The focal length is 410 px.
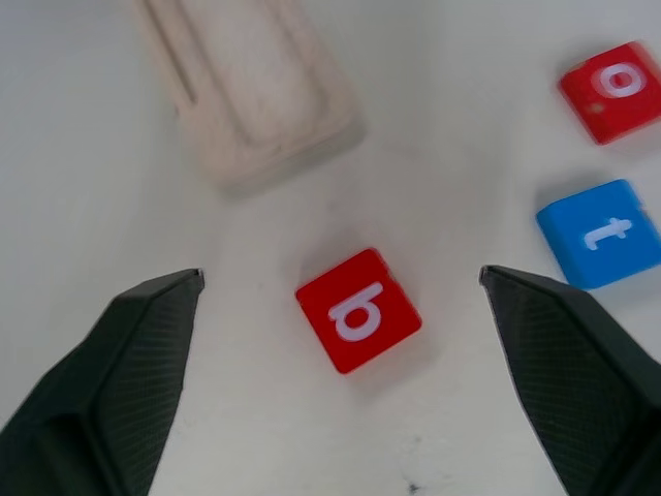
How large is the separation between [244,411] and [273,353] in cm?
2.3

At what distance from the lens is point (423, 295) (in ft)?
0.501

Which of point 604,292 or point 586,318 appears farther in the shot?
point 604,292

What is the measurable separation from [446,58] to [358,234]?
9.0 cm

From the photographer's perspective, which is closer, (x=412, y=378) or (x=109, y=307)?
(x=109, y=307)

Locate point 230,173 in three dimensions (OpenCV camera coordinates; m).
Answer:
(-0.039, -0.031, 0.168)

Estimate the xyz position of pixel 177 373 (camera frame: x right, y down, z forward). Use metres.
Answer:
(-0.032, 0.027, 0.087)

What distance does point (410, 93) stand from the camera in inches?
6.83

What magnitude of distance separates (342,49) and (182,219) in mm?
100

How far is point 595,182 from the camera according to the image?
161mm

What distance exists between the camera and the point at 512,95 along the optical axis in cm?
17.5

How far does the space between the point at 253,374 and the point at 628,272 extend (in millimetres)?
138

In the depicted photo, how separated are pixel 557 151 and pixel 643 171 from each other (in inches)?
1.30

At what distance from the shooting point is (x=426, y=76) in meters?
0.175

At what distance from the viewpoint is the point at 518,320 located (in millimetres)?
87

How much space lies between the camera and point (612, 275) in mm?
140

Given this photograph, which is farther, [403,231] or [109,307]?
[403,231]

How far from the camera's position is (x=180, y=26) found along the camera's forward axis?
174 mm

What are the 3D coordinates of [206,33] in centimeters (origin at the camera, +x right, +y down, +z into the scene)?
(-5.1, -9.2, 17.3)

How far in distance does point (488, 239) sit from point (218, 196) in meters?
0.109

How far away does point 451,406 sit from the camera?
14.5cm
